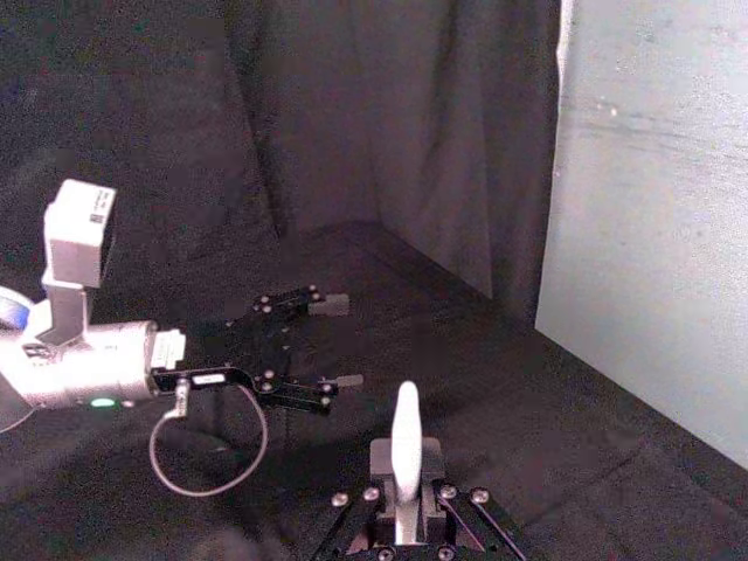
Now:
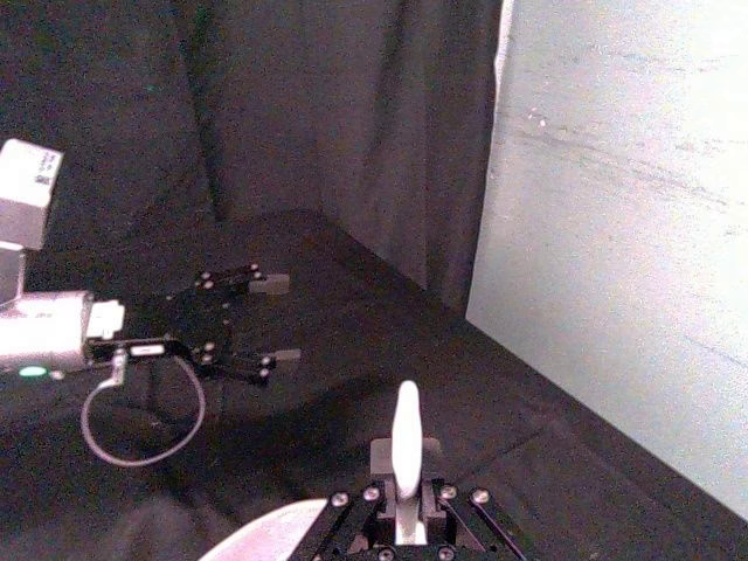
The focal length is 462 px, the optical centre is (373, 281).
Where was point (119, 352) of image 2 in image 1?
[182, 382]
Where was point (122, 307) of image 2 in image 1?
[183, 336]
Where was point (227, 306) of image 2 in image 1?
[286, 331]
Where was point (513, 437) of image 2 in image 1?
[601, 466]
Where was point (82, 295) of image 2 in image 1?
[145, 325]
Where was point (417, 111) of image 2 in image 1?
[474, 111]
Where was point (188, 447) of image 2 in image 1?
[254, 474]
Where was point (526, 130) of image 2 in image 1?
[595, 121]
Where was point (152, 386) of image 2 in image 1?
[217, 409]
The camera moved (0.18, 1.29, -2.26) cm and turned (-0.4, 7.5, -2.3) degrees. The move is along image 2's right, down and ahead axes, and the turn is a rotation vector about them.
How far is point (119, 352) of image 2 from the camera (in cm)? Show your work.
Same point in image 1: (182, 382)
Lens distortion: small
Corrected for the turn = (182, 382) rotated by (0.4, -7.5, 2.3) degrees = (103, 376)
Disparity in y = 376 - 352 = 24 px
Pixels from centre = 376 - 281 = 95 px
Depth = (focal length * move down - pixels from centre * move ahead) / disparity = (462 * 1.29 - 95 * (-2.26)) / 24 = (595.98 - (-214.7)) / 24 = 810.68 / 24 = 33.8 cm
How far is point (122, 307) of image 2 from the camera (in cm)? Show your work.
Same point in image 1: (183, 336)
Lens distortion: small
Corrected for the turn = (183, 336) rotated by (0.4, -7.5, 2.3) degrees = (106, 327)
Disparity in y = 327 - 307 = 20 px
Pixels from centre = 327 - 281 = 46 px
Depth = (focal length * move down - pixels from centre * move ahead) / disparity = (462 * 1.29 - 46 * (-2.26)) / 20 = (595.98 - (-103.96)) / 20 = 699.94 / 20 = 35.0 cm
